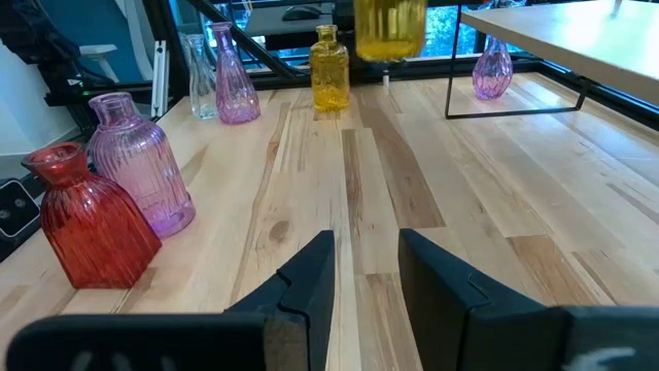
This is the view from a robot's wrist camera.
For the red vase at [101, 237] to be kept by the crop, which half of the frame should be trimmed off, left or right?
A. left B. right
B. right
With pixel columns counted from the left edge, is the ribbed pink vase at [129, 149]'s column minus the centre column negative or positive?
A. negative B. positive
A. negative
